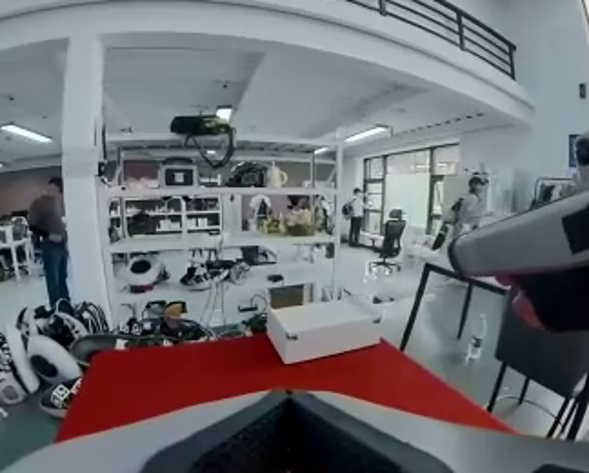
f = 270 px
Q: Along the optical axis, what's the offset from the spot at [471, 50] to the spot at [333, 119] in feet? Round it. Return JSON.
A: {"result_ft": 6}
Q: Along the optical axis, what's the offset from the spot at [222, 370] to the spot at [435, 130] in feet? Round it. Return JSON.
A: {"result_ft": 14}
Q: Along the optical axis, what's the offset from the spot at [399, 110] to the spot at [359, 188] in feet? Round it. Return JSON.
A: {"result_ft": 6}
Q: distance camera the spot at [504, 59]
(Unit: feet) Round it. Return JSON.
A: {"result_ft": 11}
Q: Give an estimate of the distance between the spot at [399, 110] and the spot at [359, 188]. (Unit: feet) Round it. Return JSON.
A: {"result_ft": 7}
